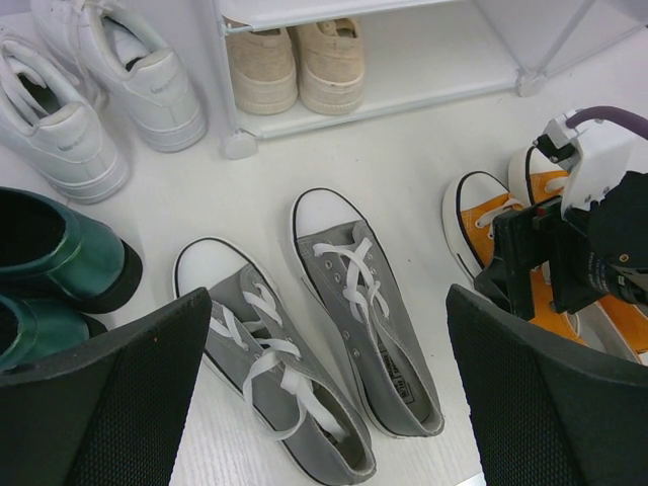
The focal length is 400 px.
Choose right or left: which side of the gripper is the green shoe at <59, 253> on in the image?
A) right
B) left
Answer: B
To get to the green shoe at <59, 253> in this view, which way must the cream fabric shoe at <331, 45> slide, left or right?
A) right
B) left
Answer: B
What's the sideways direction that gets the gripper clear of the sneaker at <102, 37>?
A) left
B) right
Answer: B
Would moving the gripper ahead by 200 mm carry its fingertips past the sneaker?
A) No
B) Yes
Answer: A
